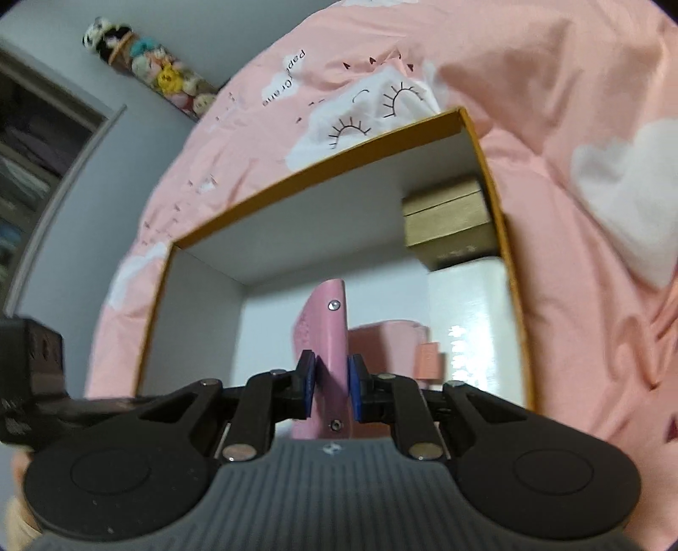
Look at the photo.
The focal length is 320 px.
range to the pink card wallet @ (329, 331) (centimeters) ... 14.4
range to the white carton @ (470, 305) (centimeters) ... 19.5
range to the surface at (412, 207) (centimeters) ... 21.4
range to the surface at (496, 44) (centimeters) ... 18.4
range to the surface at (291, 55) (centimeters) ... 56.1
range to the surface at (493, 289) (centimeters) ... 19.2
